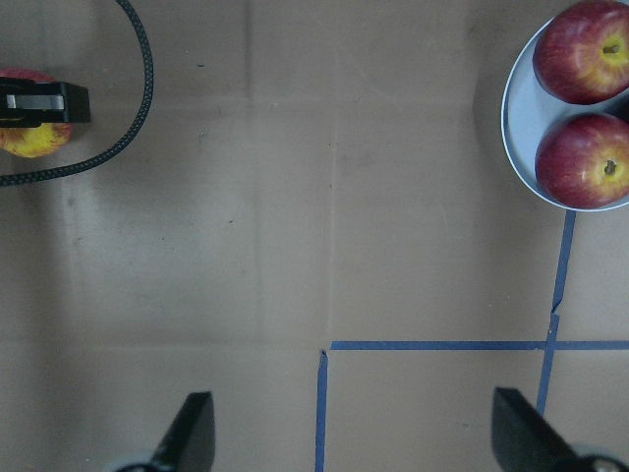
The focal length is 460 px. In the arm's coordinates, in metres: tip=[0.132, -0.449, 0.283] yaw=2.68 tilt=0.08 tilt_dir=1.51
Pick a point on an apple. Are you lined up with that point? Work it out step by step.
Apple: pixel (582, 49)
Going straight down, the gripper lands at: (321, 245)
Gap right in the picture ~ 0.197 m
Gap up in the picture ~ 0.159 m
Picture right, in the arm's axes = (cos(yaw), sin(yaw)) = (cos(2.68), sin(2.68)) = (-0.895, 0.445)
Picture up, in the arm's axes = (-sin(yaw), cos(yaw)) = (-0.445, -0.895)
Move = gap right * picture right + gap up * picture up = 0.197 * (-0.895, 0.445) + 0.159 * (-0.445, -0.895) = (-0.247, -0.055) m
New position = tip + move = (0.132, -0.449) + (-0.247, -0.055) = (-0.115, -0.504) m
Distance to move = sqrt((-0.247)**2 + (-0.055)**2) = 0.253 m
Lined up (within 0.02 m)? 0.253 >= 0.02, so no
